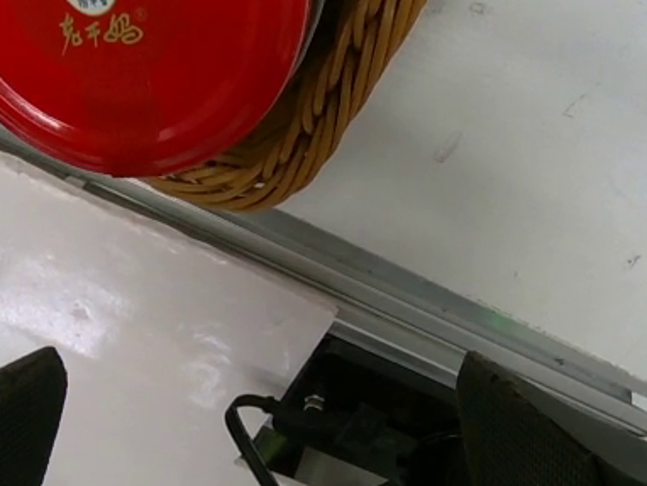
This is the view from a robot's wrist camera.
left or right of the gripper, the red cap at pixel [122, 14]? Return JSON.
Answer:
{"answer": "left"}
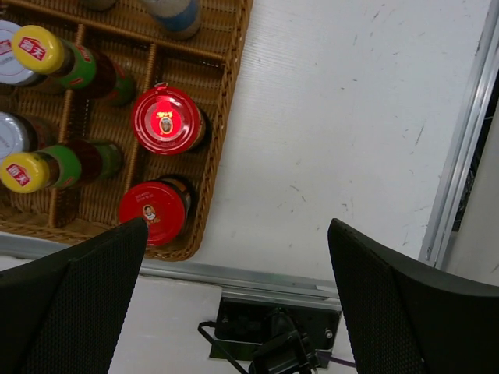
left or right of the gripper, the red cap at pixel [154, 202]? Return JSON.
Answer:
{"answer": "left"}
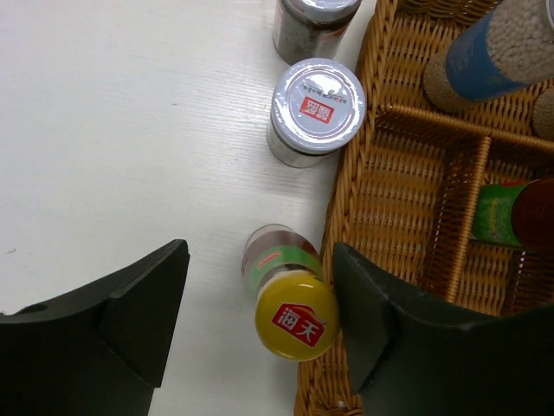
left or right of the gripper, the bottle at pixel [514, 214]? Return JSON.
Answer:
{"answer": "right"}
